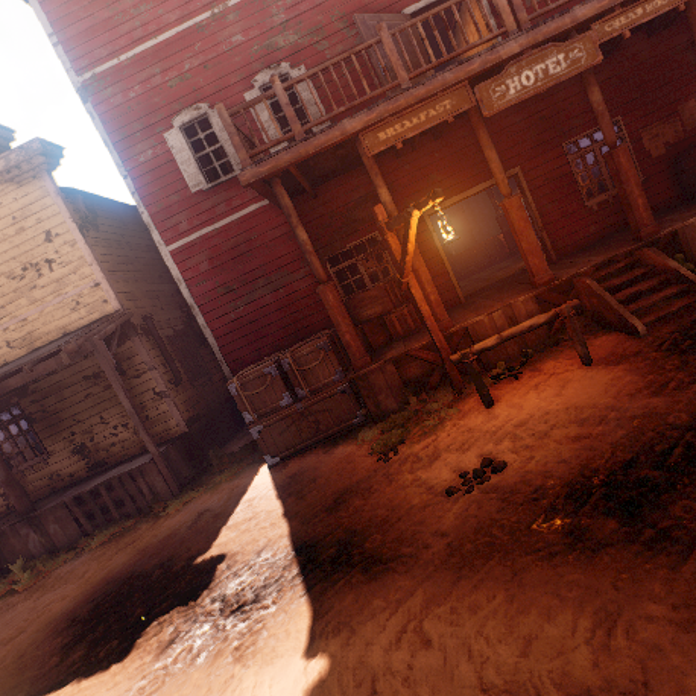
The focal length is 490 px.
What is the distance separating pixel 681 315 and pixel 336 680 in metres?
6.62

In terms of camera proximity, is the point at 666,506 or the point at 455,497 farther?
the point at 455,497

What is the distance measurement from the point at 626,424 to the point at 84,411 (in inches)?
470

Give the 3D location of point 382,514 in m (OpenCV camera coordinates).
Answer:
(0.39, 1.83, 5.28)

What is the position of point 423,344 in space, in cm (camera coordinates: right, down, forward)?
(138, -6, 860)

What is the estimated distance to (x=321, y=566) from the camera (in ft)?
16.0

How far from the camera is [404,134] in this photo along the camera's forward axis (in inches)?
311

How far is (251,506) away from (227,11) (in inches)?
406

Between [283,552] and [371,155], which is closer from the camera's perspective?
[283,552]

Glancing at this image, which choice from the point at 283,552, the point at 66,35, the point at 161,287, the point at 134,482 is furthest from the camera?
the point at 161,287

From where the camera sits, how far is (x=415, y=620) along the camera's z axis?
3.44 metres

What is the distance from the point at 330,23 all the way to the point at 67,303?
28.4ft

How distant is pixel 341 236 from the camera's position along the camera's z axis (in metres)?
11.4

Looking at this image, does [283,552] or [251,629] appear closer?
[251,629]

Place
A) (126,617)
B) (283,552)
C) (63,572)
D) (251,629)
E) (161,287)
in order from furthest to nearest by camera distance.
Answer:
(161,287) → (63,572) → (126,617) → (283,552) → (251,629)

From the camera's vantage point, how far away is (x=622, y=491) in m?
3.64

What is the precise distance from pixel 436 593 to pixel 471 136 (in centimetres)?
1003

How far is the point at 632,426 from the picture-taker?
449cm

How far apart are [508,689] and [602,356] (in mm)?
5262

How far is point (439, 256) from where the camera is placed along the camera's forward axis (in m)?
11.2

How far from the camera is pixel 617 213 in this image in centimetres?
1079

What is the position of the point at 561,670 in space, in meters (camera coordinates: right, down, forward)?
(1.16, 1.75, 2.51)

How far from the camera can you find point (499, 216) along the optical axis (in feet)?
60.6
